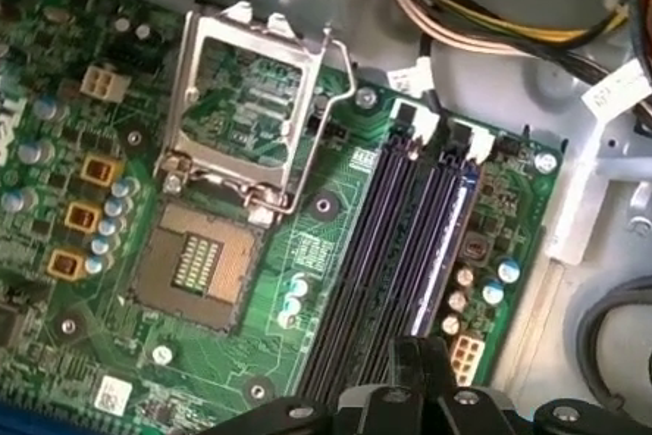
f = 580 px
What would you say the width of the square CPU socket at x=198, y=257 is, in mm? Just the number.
40

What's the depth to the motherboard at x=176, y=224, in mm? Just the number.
215

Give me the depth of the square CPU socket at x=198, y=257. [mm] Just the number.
217

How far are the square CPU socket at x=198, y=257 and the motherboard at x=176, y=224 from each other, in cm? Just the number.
1.5

